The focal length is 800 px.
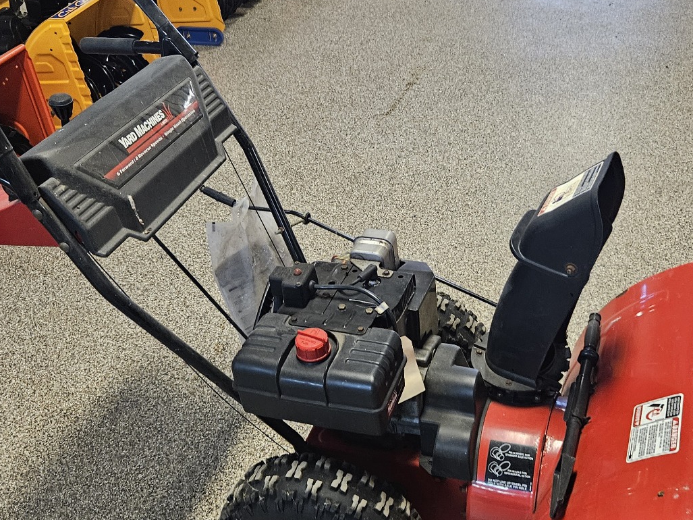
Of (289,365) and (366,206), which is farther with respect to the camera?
(366,206)

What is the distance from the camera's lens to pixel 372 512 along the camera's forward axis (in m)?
1.30

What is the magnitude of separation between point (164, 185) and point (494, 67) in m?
2.78

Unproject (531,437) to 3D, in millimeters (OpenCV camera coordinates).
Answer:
(316, 304, 1339)

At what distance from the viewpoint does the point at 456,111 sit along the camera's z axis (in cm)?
345

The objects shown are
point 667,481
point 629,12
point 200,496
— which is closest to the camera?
point 667,481

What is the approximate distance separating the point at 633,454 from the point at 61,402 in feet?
5.23

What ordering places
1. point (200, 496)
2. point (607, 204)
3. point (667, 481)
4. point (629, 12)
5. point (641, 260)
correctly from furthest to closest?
point (629, 12)
point (641, 260)
point (200, 496)
point (607, 204)
point (667, 481)

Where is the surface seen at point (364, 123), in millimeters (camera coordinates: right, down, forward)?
(80, -576, 3432)

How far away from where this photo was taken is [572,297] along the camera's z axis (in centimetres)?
125

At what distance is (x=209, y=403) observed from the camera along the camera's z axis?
6.91 feet

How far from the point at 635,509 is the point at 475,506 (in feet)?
1.36

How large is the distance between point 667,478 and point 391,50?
339cm

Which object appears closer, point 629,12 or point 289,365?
point 289,365

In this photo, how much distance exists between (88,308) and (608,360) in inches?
67.5

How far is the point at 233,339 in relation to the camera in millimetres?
2319

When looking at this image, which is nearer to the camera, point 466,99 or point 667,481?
point 667,481

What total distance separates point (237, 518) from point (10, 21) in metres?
2.80

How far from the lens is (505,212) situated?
2721mm

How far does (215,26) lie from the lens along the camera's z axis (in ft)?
14.3

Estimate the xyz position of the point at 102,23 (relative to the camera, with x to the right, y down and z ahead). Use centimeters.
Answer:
(-104, -101, 361)

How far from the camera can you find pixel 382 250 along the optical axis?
1.51 metres

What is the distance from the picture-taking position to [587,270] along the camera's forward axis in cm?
120
